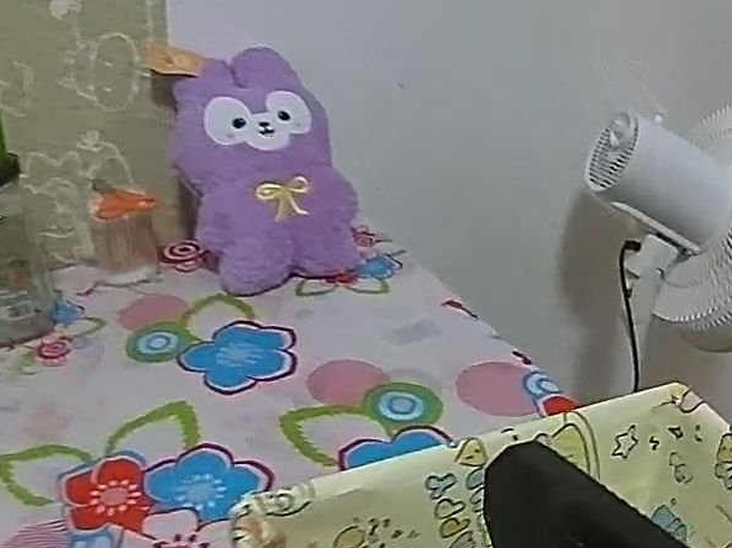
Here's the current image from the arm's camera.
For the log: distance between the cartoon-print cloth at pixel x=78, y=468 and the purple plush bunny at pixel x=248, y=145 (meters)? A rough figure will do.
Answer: 0.30 metres
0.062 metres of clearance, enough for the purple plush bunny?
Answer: no
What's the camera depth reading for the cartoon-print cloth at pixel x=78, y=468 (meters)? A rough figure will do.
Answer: 0.44 metres
